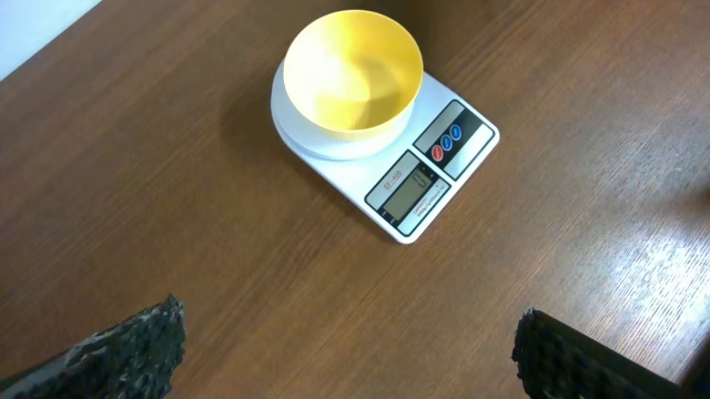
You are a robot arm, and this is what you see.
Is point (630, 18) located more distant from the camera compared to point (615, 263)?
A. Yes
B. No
A.
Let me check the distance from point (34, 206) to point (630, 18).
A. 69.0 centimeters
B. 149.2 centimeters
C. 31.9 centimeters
A.
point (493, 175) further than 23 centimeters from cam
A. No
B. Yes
B.
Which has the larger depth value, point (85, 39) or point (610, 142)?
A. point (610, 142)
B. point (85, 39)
B.
